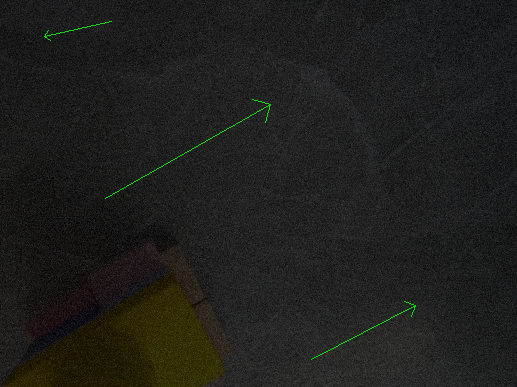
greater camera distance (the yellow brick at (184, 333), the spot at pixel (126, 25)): spot at pixel (126, 25)
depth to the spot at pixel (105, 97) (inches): 7.6
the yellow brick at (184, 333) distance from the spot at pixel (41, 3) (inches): 5.6
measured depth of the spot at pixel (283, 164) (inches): 8.4
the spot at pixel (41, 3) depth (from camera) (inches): 7.3
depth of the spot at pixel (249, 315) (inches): 8.4
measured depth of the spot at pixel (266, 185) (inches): 8.4
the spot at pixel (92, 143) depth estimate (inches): 7.6
